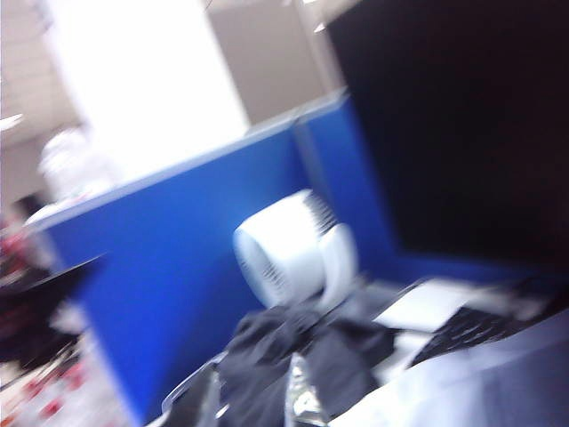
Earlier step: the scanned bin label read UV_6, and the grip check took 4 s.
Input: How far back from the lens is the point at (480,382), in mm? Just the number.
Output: 383
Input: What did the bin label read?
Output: UV_6
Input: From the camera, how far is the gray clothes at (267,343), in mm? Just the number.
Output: 615
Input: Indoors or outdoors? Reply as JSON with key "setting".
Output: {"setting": "indoors"}
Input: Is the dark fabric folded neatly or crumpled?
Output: The dark fabric is crumpled.
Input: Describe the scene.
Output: A tilted, blurry indoor view shows a rounded white object with ridges resting near crumpled dark fabric, in front of a bright blue wall-like surface. A large black shape fills the upper right, and pale material lies along the bottom right. The background on the left is too blurred to make out clearly.
